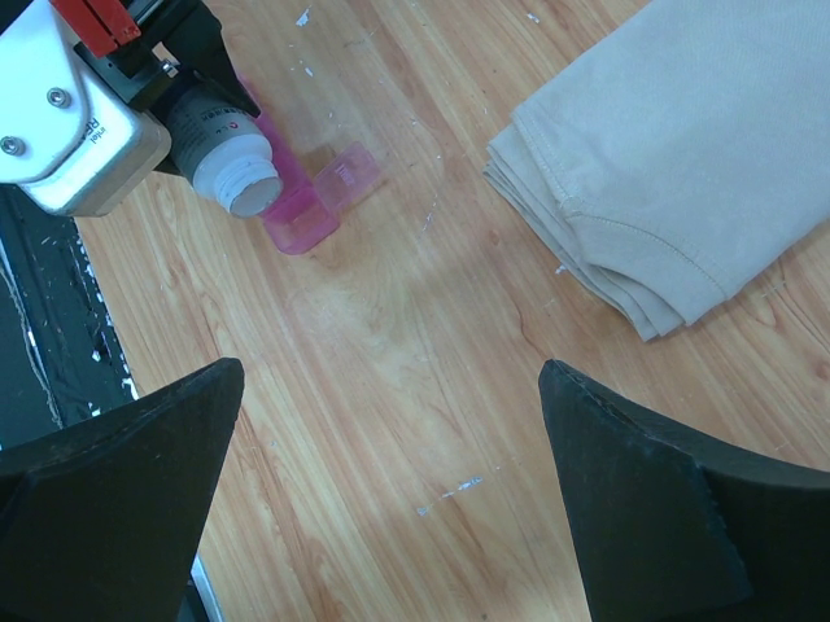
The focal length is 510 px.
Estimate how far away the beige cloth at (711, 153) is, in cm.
26.7
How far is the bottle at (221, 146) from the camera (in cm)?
28.1
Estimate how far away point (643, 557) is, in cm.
8.5
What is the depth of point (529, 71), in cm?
31.1
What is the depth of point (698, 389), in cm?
26.7
